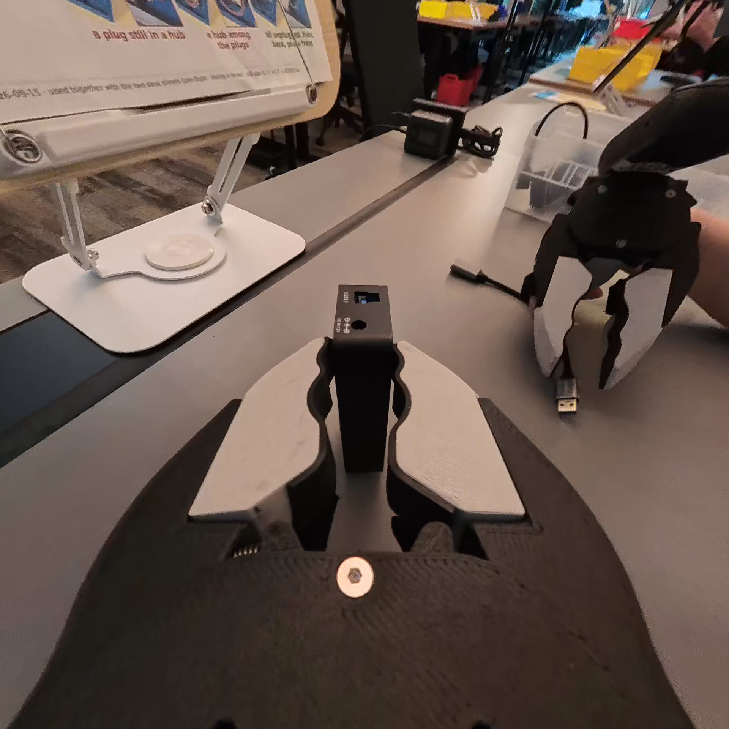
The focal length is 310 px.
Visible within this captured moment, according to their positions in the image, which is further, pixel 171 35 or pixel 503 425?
pixel 171 35

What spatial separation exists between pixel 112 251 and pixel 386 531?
361 millimetres

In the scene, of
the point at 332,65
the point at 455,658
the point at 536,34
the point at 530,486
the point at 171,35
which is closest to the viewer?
the point at 455,658

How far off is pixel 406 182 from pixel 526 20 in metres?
5.842

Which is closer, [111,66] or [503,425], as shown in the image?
[503,425]

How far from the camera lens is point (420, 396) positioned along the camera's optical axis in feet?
0.309

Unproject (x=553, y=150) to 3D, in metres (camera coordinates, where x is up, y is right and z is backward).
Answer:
(0.277, 0.244, -0.395)

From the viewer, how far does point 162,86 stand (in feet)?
0.557

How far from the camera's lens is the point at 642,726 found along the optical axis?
0.121 feet

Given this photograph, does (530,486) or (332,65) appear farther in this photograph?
(332,65)

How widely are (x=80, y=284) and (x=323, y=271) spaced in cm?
22.0

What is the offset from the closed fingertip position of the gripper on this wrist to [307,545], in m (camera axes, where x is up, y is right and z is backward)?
(-0.109, -0.031, -0.025)

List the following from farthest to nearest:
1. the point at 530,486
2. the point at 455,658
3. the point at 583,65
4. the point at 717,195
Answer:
the point at 583,65, the point at 717,195, the point at 530,486, the point at 455,658

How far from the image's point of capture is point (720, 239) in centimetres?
26.8

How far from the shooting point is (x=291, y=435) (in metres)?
0.081

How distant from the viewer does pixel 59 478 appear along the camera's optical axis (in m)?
0.178

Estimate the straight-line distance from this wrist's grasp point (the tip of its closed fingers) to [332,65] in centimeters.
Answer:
28.3

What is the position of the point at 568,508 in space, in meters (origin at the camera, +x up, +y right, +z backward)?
(-0.030, 0.043, -0.064)

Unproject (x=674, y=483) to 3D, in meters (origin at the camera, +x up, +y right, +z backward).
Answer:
(-0.083, 0.215, -0.213)

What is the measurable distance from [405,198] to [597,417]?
38.9cm

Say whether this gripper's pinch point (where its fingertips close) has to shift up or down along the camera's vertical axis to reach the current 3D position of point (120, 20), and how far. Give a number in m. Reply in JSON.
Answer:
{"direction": "up", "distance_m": 0.163}

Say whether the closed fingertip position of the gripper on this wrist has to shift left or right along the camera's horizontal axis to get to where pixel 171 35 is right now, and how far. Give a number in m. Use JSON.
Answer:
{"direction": "left", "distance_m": 0.107}

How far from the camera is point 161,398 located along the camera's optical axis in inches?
8.52

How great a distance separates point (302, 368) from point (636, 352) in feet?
0.805

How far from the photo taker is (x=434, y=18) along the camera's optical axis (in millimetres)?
3045

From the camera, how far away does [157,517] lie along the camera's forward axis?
0.205 feet

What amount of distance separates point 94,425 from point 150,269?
162mm
